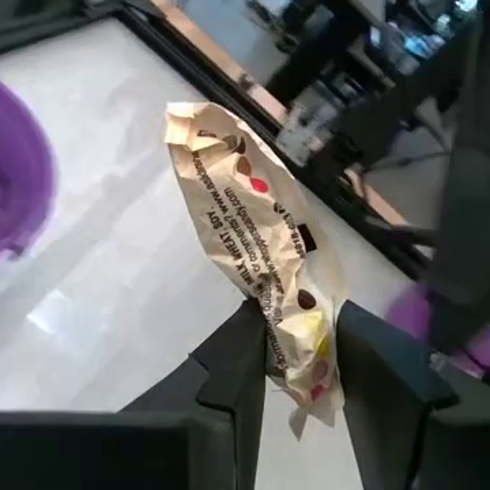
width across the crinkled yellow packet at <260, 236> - 0.023 metres
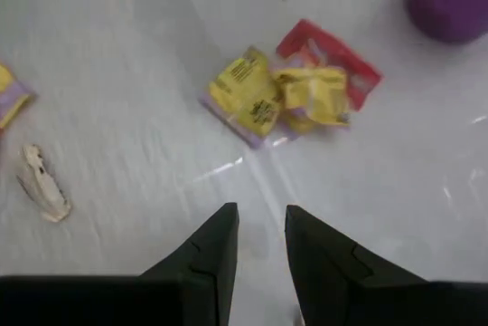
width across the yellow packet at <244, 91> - 0.074 metres
